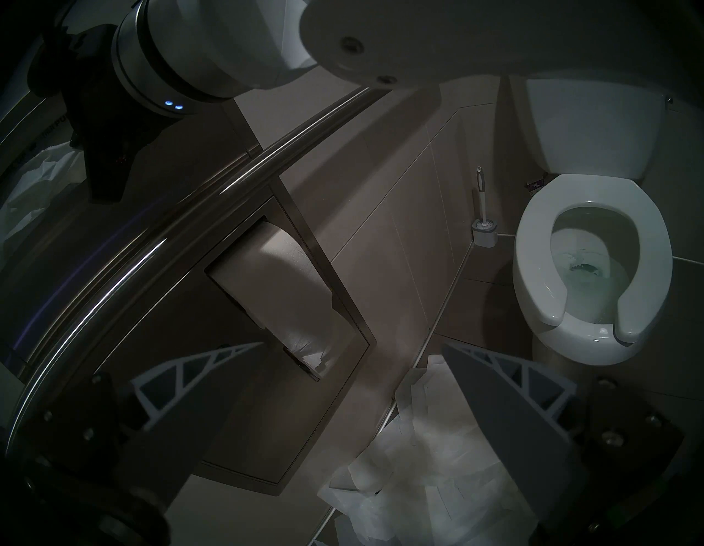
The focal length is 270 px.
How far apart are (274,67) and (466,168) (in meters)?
1.150

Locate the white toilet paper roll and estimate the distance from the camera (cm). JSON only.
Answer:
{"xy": [282, 282], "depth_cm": 39.7}

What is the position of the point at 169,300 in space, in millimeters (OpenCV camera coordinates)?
(-236, 34, 325)

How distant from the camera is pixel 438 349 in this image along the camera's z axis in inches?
39.15

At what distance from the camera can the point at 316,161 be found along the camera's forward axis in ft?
1.579

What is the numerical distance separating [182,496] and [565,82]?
1186 mm

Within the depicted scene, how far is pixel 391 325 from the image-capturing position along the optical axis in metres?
0.799

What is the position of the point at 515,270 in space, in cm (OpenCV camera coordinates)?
(36.8, -0.8, 57.3)

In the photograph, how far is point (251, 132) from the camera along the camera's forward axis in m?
0.370

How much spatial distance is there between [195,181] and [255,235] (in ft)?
0.358

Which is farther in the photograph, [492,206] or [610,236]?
[492,206]

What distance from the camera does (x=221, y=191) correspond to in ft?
0.993

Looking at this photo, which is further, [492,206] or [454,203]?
[492,206]

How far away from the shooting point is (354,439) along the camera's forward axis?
0.750 meters

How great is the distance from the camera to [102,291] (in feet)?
0.749

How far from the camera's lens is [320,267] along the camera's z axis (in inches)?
20.59

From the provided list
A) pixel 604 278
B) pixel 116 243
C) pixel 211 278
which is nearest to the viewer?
pixel 116 243

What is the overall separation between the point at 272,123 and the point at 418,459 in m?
0.873
